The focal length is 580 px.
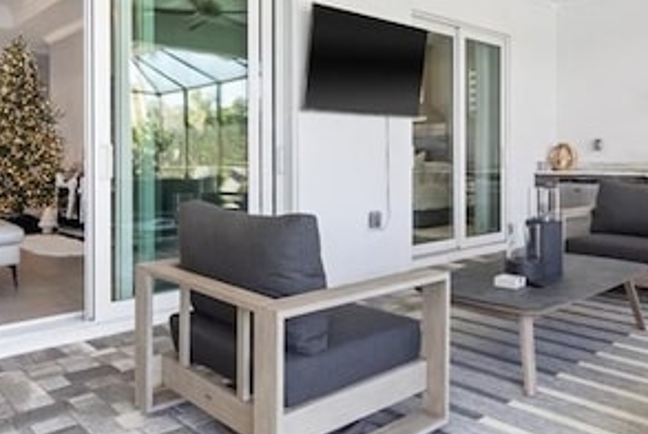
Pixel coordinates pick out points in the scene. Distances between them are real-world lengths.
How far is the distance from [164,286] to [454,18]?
12.7 feet

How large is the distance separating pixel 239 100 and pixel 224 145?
1.14 feet

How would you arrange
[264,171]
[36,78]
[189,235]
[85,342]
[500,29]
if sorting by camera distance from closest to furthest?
[189,235], [85,342], [264,171], [500,29], [36,78]

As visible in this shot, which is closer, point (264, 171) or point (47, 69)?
point (264, 171)

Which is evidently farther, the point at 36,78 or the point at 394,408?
the point at 36,78

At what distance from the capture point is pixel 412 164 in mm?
5569

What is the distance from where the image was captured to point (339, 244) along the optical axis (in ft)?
16.1

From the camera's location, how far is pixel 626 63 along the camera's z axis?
6.47 meters

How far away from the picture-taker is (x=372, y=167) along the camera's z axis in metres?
5.11

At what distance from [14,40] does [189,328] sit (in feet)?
25.1

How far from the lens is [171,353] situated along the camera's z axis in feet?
8.68

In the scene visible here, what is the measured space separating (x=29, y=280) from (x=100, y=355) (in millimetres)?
2253

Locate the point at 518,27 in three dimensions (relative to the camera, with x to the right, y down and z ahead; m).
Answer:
(2.27, -2.22, 6.55)

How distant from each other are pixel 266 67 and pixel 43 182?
17.0ft

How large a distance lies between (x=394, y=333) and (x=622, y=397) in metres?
1.19

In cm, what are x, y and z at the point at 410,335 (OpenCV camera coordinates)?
(34, 46, 234)

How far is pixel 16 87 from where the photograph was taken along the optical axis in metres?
8.01

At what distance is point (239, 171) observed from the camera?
4.32 meters

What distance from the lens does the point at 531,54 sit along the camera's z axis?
6795 millimetres

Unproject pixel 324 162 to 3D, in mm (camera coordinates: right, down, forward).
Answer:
(4, -457, 4702)

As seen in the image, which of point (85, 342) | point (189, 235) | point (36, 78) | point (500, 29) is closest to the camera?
point (189, 235)

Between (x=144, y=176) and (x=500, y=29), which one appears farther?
(x=500, y=29)

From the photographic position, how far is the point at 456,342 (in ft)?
11.4
